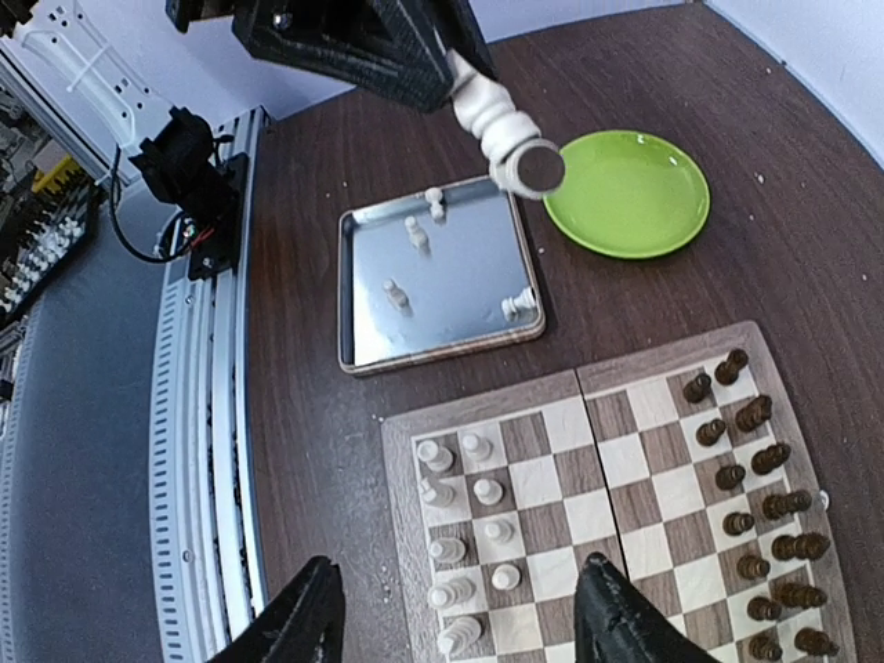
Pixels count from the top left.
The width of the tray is 16.9 cm.
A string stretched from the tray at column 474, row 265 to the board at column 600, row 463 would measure 19.7 cm.
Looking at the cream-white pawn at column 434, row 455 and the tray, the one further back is the tray.
